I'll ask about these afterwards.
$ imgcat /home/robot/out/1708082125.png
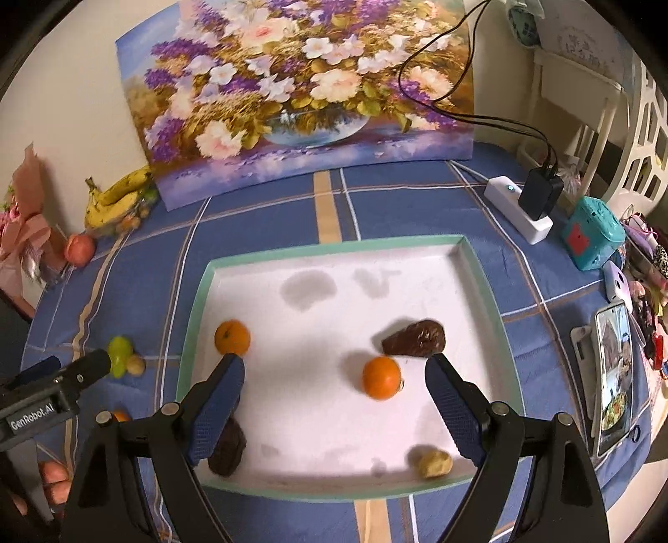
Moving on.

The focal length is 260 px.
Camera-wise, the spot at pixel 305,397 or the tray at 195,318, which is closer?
From the camera's viewpoint, the closer of the spot at pixel 305,397 and the tray at 195,318 is the spot at pixel 305,397.

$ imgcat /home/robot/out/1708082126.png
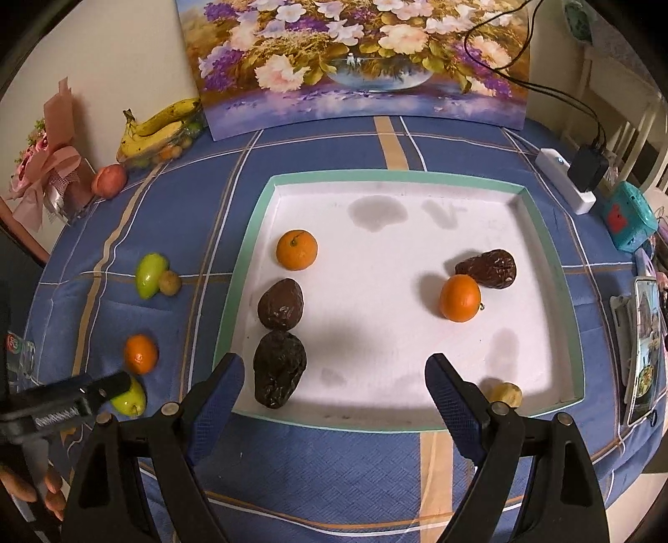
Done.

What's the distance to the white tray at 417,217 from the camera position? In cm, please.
The picture puts the white tray at 417,217 at a depth of 23.6 cm.

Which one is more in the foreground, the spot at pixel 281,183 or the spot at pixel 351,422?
Between the spot at pixel 281,183 and the spot at pixel 351,422, the lens is nearest to the spot at pixel 351,422.

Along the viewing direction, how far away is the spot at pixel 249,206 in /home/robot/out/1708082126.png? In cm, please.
The distance from the camera to the spot at pixel 249,206 in /home/robot/out/1708082126.png is 27.2 cm.

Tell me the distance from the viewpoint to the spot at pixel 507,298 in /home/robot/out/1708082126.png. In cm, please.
The camera sees the spot at pixel 507,298 in /home/robot/out/1708082126.png at a depth of 18.7 cm.

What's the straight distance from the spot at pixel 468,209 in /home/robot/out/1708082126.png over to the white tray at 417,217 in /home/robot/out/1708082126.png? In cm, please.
Measured in 3D, the distance from the spot at pixel 468,209 in /home/robot/out/1708082126.png to the white tray at 417,217 in /home/robot/out/1708082126.png is 6.1 cm.

